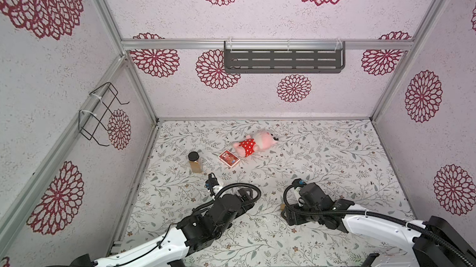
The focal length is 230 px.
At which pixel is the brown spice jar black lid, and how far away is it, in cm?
(195, 165), 97.4 cm
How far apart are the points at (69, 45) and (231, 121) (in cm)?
71.0
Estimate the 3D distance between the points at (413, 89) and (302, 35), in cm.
52.9
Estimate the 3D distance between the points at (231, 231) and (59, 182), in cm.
55.8
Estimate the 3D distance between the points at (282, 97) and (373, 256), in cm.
78.9
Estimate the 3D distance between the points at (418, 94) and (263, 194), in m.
0.762
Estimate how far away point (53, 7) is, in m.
0.646
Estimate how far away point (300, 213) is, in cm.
76.9
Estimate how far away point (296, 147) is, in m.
1.123
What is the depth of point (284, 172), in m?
1.031
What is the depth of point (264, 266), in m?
0.790
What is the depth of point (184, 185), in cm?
99.0
